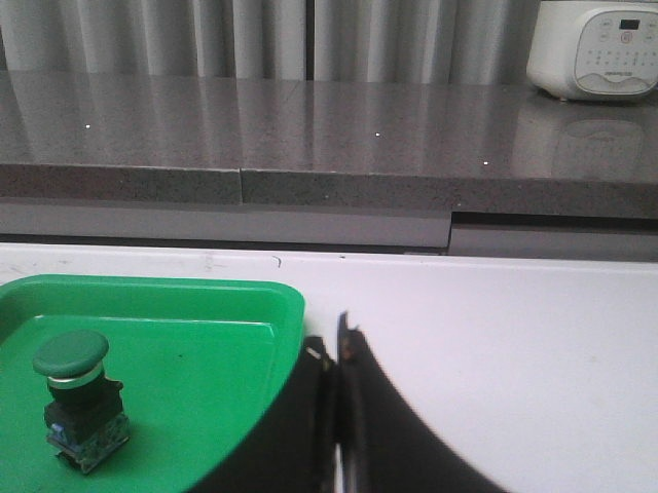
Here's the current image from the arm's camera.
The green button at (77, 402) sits 0.284 metres from the camera.
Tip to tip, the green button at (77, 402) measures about 0.082 metres.
